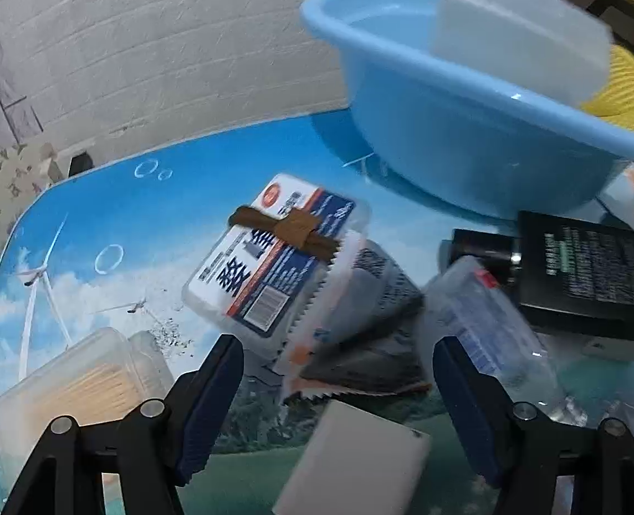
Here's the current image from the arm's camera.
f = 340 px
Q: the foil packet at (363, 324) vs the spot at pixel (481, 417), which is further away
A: Between the foil packet at (363, 324) and the spot at pixel (481, 417), the one lying at greater depth is the foil packet at (363, 324).
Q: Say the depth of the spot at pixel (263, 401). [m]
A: In camera coordinates, the spot at pixel (263, 401) has a depth of 0.13 m.
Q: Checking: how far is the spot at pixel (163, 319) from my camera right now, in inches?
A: In this image, the depth of the spot at pixel (163, 319) is roughly 6 in.
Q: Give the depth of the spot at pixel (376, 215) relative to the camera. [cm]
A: The z-distance from the camera to the spot at pixel (376, 215) is 19 cm.
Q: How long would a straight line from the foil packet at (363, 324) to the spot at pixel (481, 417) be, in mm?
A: The distance separating the foil packet at (363, 324) and the spot at pixel (481, 417) is roughly 56 mm.
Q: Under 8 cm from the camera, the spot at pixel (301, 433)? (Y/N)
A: N
